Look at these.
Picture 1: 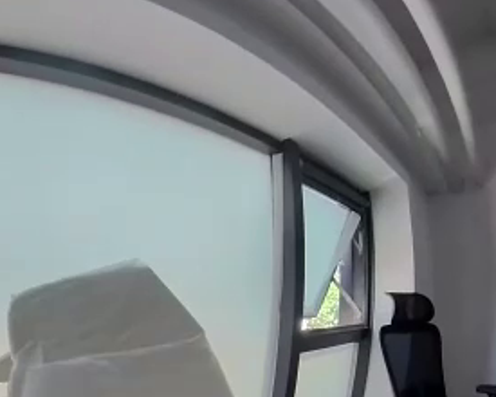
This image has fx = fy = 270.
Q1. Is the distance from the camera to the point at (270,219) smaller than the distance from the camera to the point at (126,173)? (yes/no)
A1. no

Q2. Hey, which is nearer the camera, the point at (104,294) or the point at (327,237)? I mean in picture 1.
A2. point at (104,294)

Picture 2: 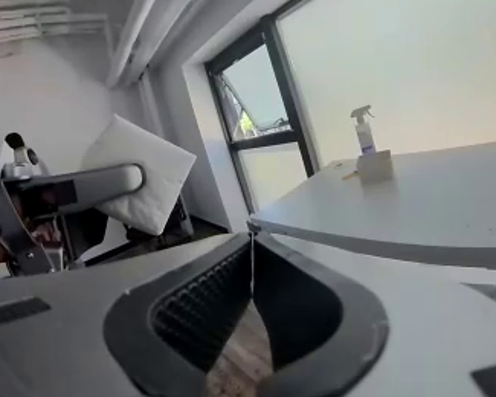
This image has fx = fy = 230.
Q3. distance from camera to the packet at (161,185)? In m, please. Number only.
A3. 0.213

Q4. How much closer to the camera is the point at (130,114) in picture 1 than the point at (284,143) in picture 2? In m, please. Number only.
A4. 0.779

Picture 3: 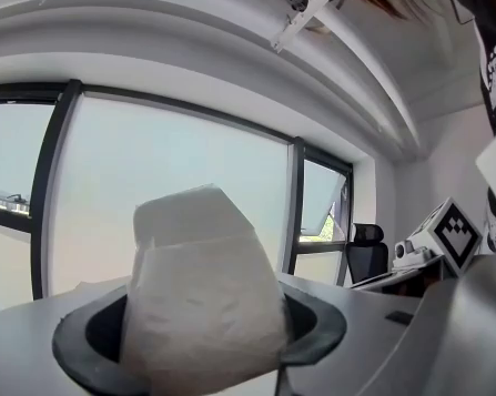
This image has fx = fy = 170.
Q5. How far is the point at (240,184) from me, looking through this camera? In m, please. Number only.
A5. 1.178

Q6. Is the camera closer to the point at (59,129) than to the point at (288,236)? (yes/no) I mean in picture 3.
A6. yes

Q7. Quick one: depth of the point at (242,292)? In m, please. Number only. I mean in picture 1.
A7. 1.064

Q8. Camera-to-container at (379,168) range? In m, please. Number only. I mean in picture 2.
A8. 0.720

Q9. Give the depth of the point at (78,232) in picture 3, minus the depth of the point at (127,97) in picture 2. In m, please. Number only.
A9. -1.851

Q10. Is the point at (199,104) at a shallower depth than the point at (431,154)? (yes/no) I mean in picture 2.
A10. no

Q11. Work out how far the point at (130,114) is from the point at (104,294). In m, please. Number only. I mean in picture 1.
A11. 0.950

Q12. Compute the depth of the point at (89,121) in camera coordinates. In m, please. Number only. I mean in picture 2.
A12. 2.266

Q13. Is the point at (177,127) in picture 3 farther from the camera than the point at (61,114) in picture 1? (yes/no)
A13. yes

